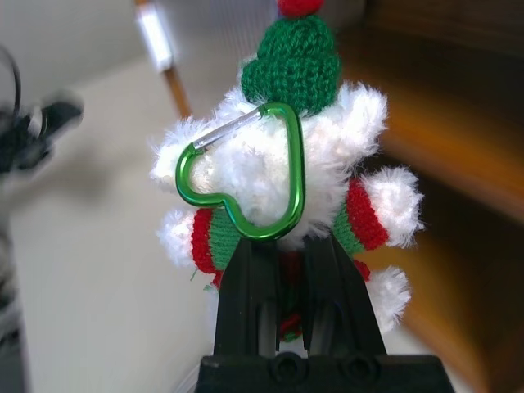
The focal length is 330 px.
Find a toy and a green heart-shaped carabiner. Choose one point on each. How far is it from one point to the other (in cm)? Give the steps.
Toy: at (370, 210), depth ≈ 9.7 cm
Green heart-shaped carabiner: at (272, 232), depth ≈ 8.3 cm
Offset in the image plane ≈ 3.1 cm
Depth offset = 9.7 − 8.3 = 1.4 cm
Distance = √(offset in the image plane² + depth offset²) = √(3.1² + 1.4²) = 3.4 cm
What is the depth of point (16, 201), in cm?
43.5
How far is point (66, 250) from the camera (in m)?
0.372
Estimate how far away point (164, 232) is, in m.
0.114
